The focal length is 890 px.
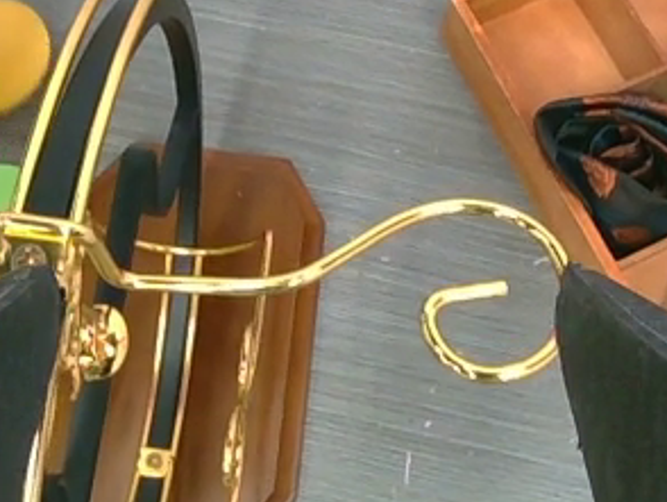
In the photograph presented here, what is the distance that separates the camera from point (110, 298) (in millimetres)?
283

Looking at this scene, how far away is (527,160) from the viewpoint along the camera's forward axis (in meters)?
0.48

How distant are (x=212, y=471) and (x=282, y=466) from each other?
0.04 meters

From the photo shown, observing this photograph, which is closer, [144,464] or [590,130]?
[144,464]

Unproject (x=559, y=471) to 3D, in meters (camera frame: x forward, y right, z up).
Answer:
(0.475, 0.117, -0.114)

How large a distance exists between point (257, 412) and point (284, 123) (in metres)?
0.17

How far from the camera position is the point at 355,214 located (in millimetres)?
505

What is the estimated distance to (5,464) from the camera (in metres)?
0.13

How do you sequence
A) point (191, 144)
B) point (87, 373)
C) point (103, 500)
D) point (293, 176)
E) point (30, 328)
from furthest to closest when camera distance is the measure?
point (293, 176) > point (103, 500) > point (191, 144) > point (87, 373) > point (30, 328)

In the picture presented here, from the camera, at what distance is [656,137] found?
1.470 ft

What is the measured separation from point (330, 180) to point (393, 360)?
10.7 cm

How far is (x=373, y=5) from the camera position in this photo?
1.763 ft

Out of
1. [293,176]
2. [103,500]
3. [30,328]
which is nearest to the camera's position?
[30,328]

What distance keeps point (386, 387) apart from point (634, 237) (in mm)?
151

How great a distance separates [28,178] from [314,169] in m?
0.31

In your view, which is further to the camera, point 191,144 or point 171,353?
point 171,353

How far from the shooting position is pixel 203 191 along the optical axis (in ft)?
1.61

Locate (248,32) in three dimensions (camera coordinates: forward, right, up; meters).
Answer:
(0.531, -0.051, 0.132)

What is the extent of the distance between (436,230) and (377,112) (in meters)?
0.08

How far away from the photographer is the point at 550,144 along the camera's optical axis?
1.471ft

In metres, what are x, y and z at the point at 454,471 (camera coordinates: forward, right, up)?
(0.474, 0.063, -0.114)

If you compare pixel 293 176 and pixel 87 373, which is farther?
pixel 293 176

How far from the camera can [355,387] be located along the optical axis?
0.48 m
